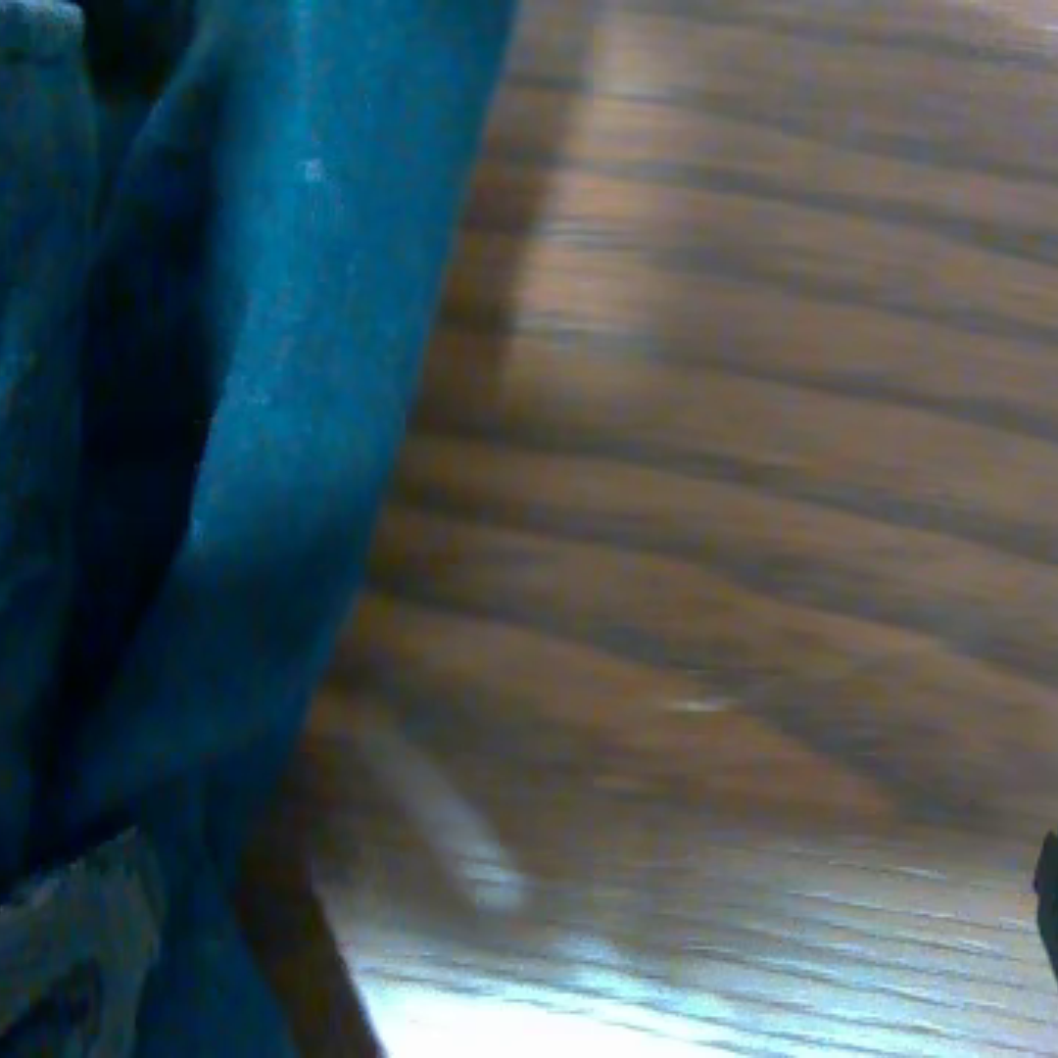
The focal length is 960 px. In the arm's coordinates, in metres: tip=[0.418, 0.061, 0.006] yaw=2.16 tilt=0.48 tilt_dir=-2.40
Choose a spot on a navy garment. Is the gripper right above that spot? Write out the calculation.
Navy garment: at (171, 310)
Going straight down, the gripper lands at: (603, 821)
Error right in the image ≈ -0.050 m
Error up in the image ≈ 0.059 m
Image right, in the arm's axes = (cos(yaw), sin(yaw)) = (cos(2.16), sin(2.16)) = (-0.556, 0.831)
Image up, in the arm's axes = (-sin(yaw), cos(yaw)) = (-0.831, -0.556)
Move = error right × image right + error up × image up = -0.050 × (-0.556, 0.831) + 0.059 × (-0.831, -0.556) = (-0.021, -0.074) m
Target = tip + move = (0.418, 0.061) + (-0.021, -0.074) = (0.397, -0.013) m
Length of the move = √((-0.021)² + (-0.074)²) = 0.077 m
Lined up (within 0.02 m)? 0.077 ≥ 0.02, so no
